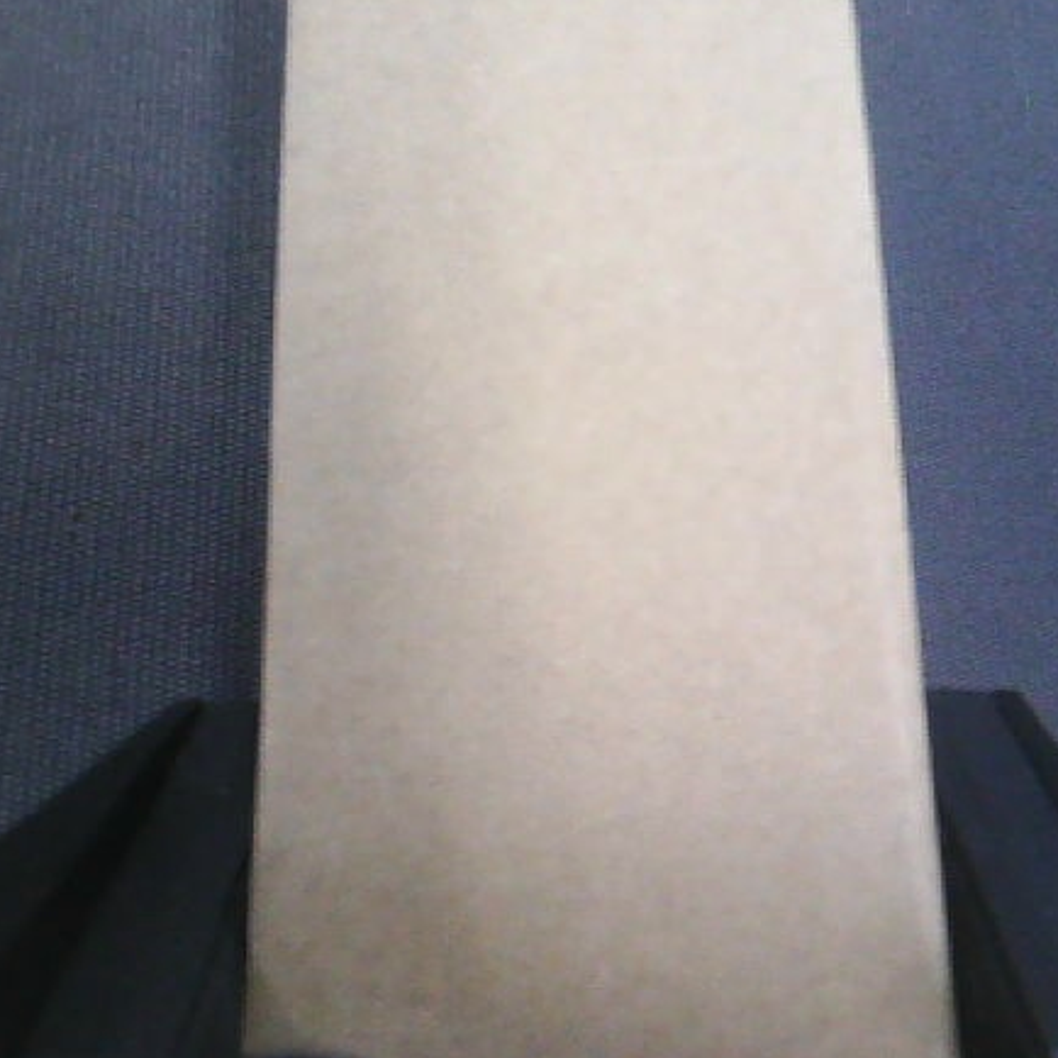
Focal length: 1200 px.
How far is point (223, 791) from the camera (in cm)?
8.8
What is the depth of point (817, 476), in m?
0.088
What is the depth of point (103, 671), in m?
0.218
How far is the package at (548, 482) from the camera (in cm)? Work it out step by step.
Actual size ≈ 4.7 cm
Endpoints: (271, 482), (903, 482)
Apparent size = 903 - 271 = 632 px
Distance = focal length × actual size / apparent size = 1200 × 4.7 / 632 = 8.9 cm
